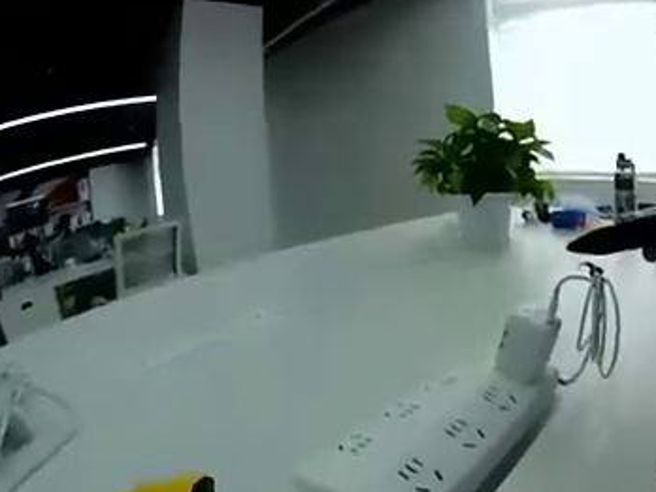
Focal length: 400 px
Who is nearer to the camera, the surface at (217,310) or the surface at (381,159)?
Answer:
The surface at (217,310).
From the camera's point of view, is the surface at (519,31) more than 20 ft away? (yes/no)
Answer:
No.
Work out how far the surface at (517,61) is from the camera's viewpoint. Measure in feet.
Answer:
7.1 ft.
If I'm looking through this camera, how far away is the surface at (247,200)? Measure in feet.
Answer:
10.1 ft.
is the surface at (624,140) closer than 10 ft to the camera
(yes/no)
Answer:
Yes.
